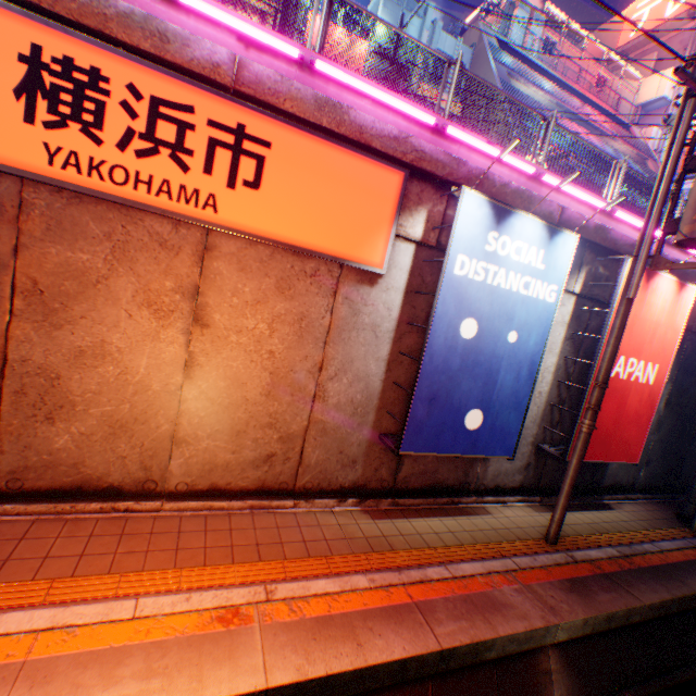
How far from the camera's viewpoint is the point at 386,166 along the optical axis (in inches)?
211

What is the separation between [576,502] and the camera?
8.69 metres

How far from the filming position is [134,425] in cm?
493

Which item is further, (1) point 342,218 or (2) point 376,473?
(2) point 376,473

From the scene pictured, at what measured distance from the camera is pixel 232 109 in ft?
14.7

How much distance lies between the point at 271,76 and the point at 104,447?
18.0 feet

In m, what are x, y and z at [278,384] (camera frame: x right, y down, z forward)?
(-1.10, 0.58, 5.57)

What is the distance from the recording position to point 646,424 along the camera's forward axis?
8.31 metres

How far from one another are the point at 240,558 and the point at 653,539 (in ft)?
28.8

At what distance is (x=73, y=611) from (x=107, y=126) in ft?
17.2

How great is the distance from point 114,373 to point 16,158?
104 inches

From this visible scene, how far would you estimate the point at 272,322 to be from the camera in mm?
5352

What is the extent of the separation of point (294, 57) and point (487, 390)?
20.1 feet

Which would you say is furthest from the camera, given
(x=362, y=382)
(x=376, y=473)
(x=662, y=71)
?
(x=662, y=71)

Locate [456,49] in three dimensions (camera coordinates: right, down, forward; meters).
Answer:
(5.78, -15.95, 18.59)

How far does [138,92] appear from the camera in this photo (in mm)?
4117

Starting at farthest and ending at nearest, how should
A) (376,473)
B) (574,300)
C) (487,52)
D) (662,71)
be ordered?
(662,71)
(487,52)
(574,300)
(376,473)

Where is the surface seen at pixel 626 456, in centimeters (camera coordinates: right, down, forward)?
(663, 257, 827)

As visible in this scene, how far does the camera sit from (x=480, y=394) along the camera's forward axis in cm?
624

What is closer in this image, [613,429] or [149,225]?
[149,225]

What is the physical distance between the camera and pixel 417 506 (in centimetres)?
688

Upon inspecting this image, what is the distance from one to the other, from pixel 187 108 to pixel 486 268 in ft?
15.8

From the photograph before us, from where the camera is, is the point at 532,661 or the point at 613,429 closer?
the point at 532,661
